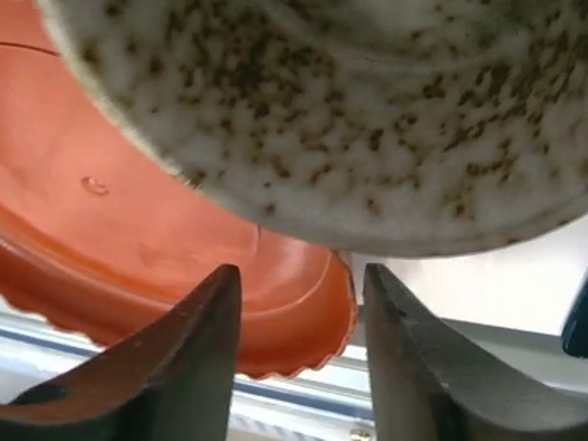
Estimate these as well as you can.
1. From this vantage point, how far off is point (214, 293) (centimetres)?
It's about 12.0 cm away.
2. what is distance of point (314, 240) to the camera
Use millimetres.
The camera is 93 mm from point (314, 240).
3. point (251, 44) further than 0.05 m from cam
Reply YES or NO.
YES
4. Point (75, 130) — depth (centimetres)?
Estimated at 16.1 cm.
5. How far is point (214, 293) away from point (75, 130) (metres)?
~0.070 m
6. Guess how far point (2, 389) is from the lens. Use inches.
It's 18.3 in away.
